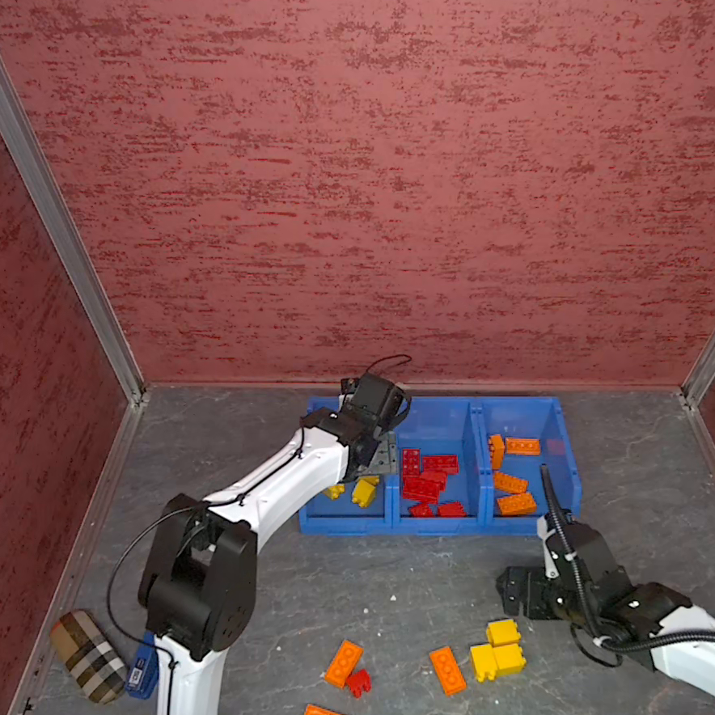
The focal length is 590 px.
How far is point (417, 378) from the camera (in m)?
1.261
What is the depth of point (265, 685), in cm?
85.9
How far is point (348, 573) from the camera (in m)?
0.973
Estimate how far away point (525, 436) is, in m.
1.141
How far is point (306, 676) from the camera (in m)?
0.865
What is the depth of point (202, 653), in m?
0.543
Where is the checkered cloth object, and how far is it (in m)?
(103, 674), 0.836 m
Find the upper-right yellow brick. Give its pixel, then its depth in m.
(501, 632), 0.883 m
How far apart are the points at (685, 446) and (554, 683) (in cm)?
56.4
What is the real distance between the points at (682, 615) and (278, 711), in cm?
55.8
